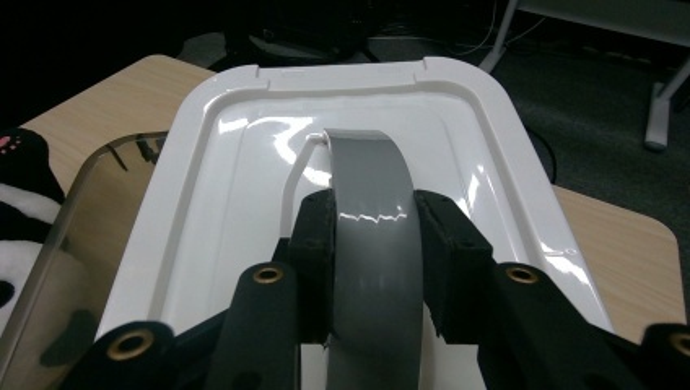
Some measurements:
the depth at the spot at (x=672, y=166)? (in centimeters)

Close to 136.2 cm.

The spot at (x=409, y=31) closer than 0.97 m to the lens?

No

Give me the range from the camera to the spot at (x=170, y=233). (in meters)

Around 0.146 m.

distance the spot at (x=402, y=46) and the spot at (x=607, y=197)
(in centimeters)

My estimate is 122.8 cm.

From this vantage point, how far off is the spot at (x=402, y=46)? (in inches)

Its depth is about 75.8 in.

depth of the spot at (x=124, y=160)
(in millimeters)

It's 285 mm away.

